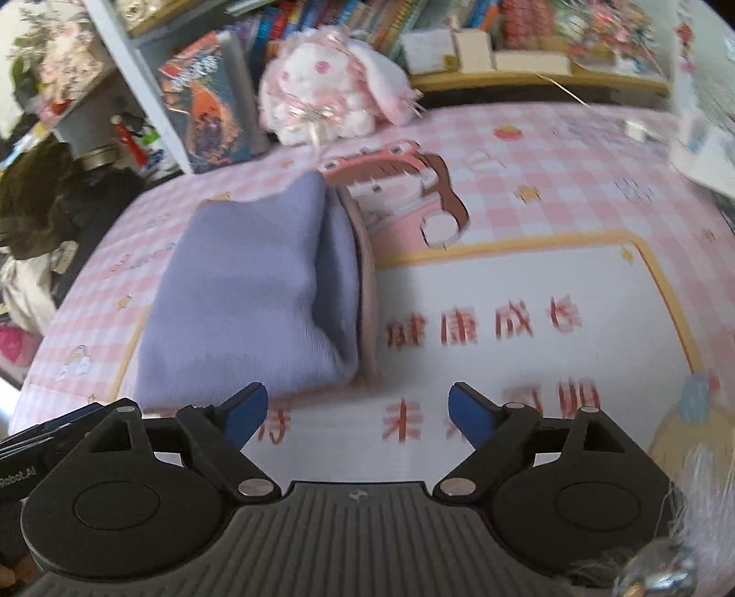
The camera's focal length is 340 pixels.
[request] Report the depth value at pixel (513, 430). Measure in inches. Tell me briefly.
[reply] In camera coordinates, pixel (513, 430) has a depth of 3.0 in.
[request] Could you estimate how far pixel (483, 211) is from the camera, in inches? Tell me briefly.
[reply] The distance from the camera to pixel (483, 211) is 11.0 in.
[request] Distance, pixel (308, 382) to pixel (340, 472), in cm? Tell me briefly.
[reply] In the real scene, pixel (308, 382) and pixel (340, 472) are separated by 5.8 cm, point to point.
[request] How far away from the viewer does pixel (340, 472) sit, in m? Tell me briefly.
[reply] Pixel (340, 472) sits 0.183 m from the camera.
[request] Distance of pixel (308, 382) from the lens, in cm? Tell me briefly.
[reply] The range from the camera to pixel (308, 382) is 18.4 cm.
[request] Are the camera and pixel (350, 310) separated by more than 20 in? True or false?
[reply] false
